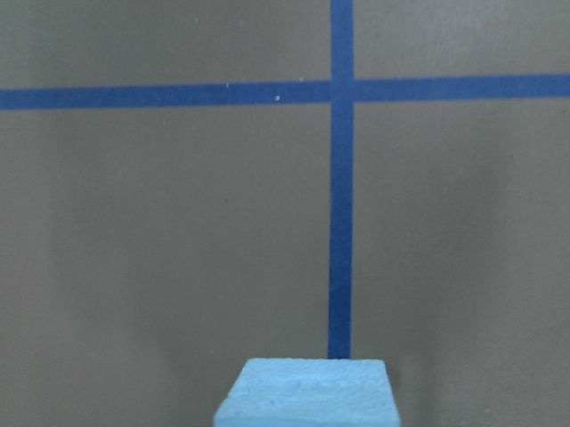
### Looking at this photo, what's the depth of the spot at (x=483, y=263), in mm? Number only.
175

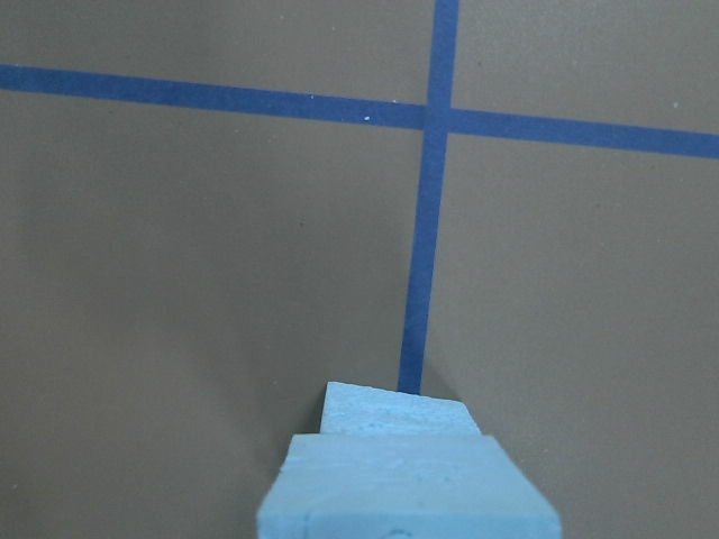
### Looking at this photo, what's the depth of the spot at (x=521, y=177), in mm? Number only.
217

